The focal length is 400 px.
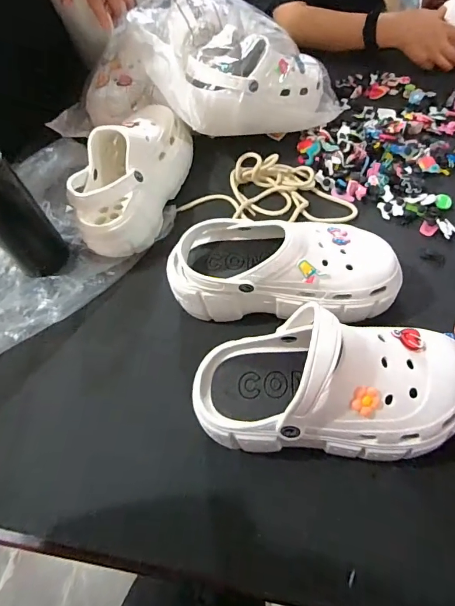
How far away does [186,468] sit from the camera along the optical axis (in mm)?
426

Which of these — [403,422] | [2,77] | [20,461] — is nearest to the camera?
[403,422]

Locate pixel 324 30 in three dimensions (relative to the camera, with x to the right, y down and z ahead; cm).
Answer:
(19.5, -54.9, 73.1)

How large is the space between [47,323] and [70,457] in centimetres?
14.9

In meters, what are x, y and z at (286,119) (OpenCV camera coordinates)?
(0.095, -0.295, 0.606)

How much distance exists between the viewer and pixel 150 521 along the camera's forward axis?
0.411 metres

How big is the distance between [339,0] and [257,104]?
2.125 feet

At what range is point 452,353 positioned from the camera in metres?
0.349

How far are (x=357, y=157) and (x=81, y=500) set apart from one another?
54.7cm

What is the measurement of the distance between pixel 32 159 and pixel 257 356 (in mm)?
514

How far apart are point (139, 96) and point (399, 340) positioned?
1.829ft

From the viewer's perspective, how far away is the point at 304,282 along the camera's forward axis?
1.324 ft

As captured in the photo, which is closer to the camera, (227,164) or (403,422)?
(403,422)

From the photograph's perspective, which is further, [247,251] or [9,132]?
[9,132]

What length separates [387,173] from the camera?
1.823ft

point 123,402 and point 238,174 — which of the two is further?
point 238,174

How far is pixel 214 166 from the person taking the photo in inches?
24.67

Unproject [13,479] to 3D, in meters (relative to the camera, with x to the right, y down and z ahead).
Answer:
(-0.197, 0.161, 0.427)

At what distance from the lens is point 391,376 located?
339mm

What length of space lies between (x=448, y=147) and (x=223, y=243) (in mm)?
395

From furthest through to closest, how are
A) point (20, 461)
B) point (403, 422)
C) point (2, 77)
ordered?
point (2, 77)
point (20, 461)
point (403, 422)

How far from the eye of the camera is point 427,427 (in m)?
0.338

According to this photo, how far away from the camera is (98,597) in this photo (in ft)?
3.797
